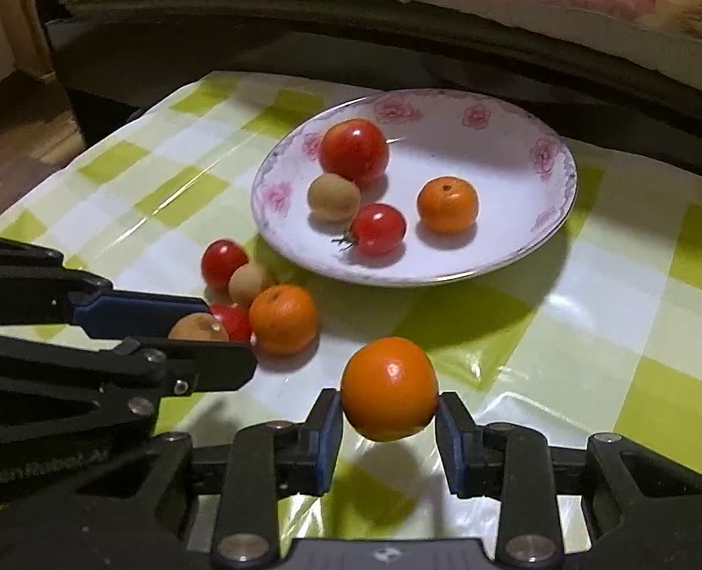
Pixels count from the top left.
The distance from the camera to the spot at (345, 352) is 23 cm.
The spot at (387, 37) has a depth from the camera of 34 cm.
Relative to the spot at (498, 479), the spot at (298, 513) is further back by 8 cm.
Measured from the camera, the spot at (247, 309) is 24 cm away.
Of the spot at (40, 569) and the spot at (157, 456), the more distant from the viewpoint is the spot at (157, 456).
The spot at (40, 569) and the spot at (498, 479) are 9 cm apart.
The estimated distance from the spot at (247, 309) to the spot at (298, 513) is 11 cm.
